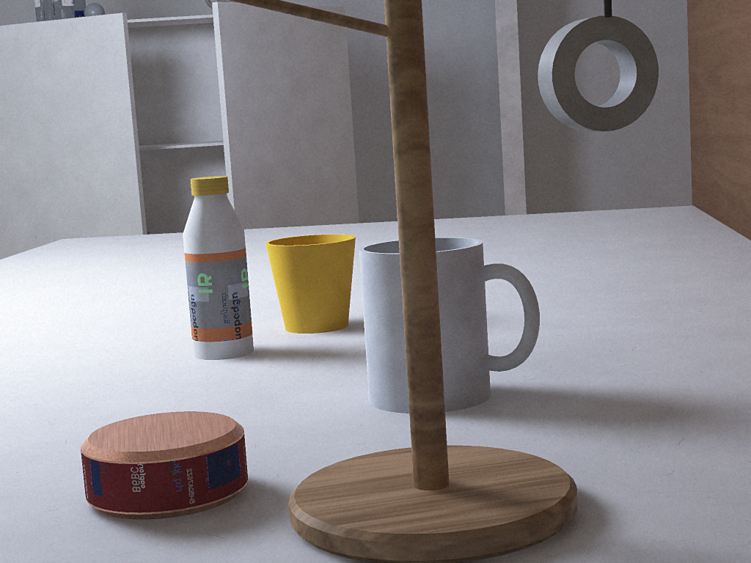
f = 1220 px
What's the spatial distance between the cup near (313, 281) and the mug near (455, 322)? -> 12.0 in.
Nearer to camera: the can near (164, 465), or the mug near (455, 322)? -> The can.
What's the distance from my viewpoint to the surface at (276, 70)? -> 92.7 in.
